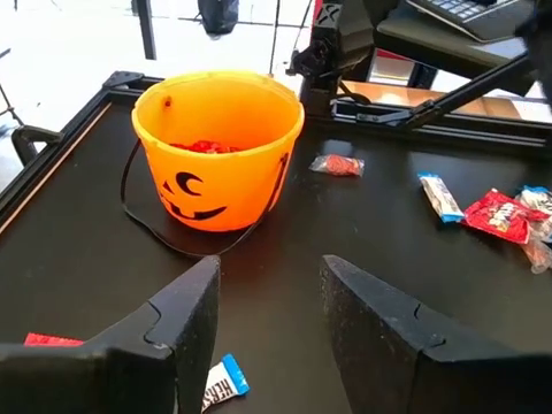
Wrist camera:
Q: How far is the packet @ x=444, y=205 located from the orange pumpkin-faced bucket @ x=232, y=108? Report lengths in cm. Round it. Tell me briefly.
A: 29 cm
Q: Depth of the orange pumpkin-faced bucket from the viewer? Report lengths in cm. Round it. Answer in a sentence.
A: Its depth is about 47 cm.
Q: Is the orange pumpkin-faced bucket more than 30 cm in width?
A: no
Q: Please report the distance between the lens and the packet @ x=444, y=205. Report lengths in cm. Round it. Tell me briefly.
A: Somewhere near 46 cm.
